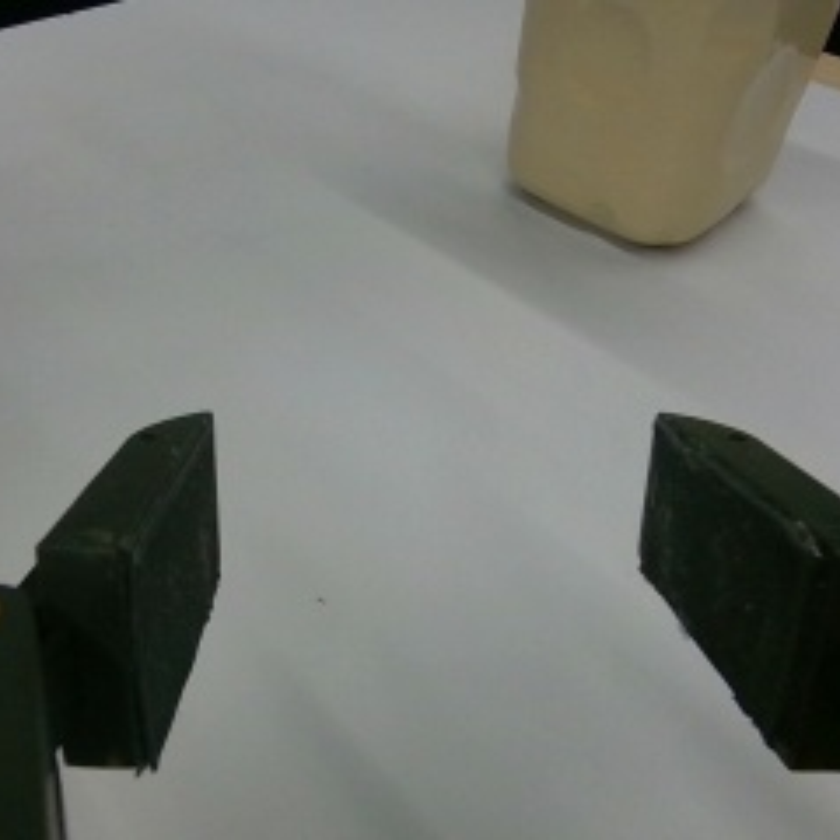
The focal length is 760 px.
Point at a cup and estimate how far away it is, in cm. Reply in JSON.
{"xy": [656, 106], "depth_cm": 23.2}
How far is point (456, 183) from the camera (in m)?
0.307
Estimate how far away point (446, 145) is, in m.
0.330
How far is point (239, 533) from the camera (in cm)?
18.9
